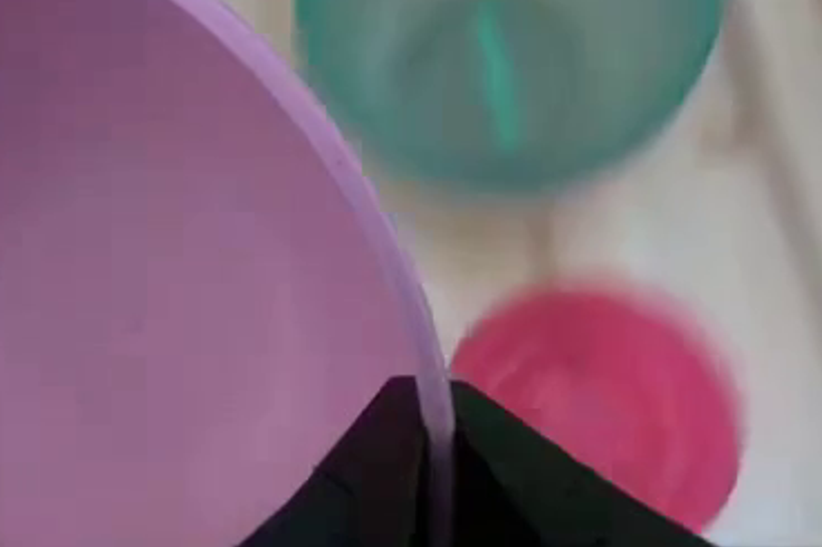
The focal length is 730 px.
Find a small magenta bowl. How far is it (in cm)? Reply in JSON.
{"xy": [597, 402], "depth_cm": 32.1}
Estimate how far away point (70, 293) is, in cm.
13.5
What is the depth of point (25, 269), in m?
0.134
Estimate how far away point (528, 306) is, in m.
0.327
